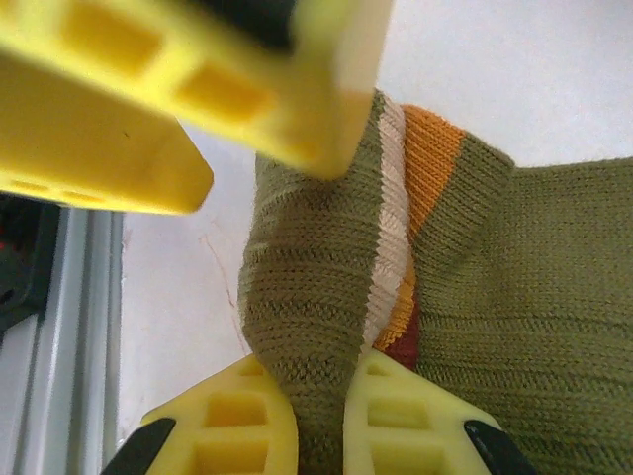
Operator: Is point x=26, y=438 or is point x=348, y=217 the farther one from the camera? Answer in a sentence.
Robot: Point x=26, y=438 is more distant.
Operator: ok so point x=165, y=343 and point x=343, y=206, which one is further away from the camera in this shot
Answer in a sentence.
Robot: Point x=165, y=343, it's more distant.
Operator: How much further away from here is point x=226, y=323 than point x=605, y=180? Tell me briefly.
Robot: Close to 3.1 centimetres.
